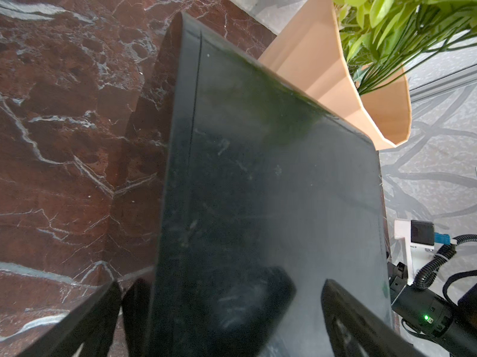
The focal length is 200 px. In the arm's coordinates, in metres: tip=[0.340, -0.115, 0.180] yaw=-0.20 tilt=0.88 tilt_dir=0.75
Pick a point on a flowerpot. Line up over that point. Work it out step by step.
Flowerpot: at (303, 53)
Going straight down, the gripper lands at: (136, 251)
Error right in the picture ≈ 0.112 m
Error up in the picture ≈ 0.187 m
Picture right, in the arm's axes = (cos(yaw), sin(yaw)) = (cos(-0.20), sin(-0.20)) = (0.980, -0.199)
Picture up, in the arm's axes = (-sin(yaw), cos(yaw)) = (0.199, 0.980)
Move = error right × picture right + error up × picture up = 0.112 × (0.980, -0.199) + 0.187 × (0.199, 0.980) = (0.147, 0.161) m
New position = tip + move = (0.340, -0.115) + (0.147, 0.161) = (0.487, 0.046) m
Length of the move = √(0.147² + 0.161²) = 0.218 m
Already lined up (within 0.02 m)? 0.218 ≥ 0.02, so no
